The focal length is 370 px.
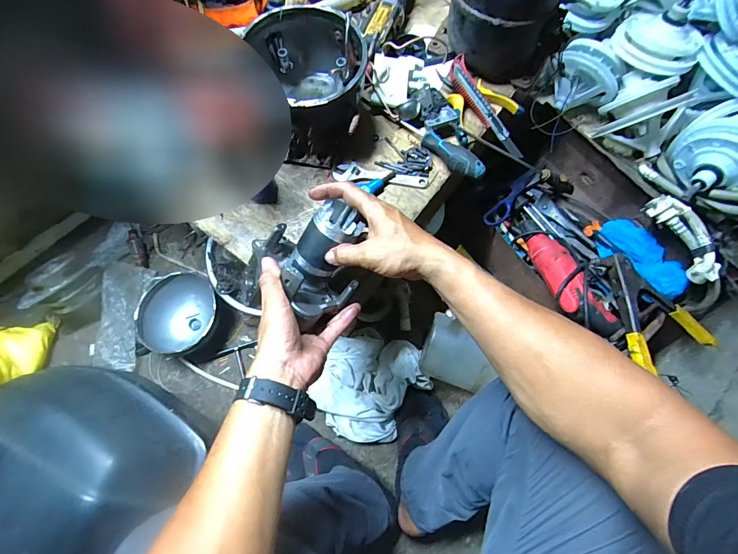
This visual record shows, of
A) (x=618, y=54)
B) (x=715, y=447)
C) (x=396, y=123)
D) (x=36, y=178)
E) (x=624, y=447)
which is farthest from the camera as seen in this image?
(x=36, y=178)

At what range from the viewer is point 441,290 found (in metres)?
0.394

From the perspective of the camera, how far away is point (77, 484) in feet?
1.565

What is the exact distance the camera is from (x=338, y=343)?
81.4cm

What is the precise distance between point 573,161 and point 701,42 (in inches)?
10.61

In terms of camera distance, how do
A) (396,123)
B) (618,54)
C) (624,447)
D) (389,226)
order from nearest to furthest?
(624,447)
(389,226)
(396,123)
(618,54)

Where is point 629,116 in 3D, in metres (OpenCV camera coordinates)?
(0.487, -0.300, 0.699)

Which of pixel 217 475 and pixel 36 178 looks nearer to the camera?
pixel 217 475

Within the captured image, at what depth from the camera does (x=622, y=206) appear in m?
0.747

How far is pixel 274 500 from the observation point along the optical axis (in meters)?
0.319

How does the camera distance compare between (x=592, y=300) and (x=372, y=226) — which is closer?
(x=372, y=226)

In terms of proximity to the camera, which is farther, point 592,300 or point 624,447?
point 592,300

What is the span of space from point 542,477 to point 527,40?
2.008 feet

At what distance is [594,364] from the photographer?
0.318 m

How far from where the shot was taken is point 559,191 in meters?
0.783

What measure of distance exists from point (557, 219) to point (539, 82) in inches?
12.63

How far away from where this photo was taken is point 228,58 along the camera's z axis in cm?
74.0

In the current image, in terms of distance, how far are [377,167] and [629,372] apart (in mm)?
437

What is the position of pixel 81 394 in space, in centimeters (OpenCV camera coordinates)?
(-42.3, 17.2, 55.0)

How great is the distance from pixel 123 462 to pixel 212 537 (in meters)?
0.317

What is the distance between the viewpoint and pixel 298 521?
46.7 cm

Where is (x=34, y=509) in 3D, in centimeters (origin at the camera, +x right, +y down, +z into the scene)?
(-41.6, 28.9, 46.6)

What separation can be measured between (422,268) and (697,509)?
0.875 feet
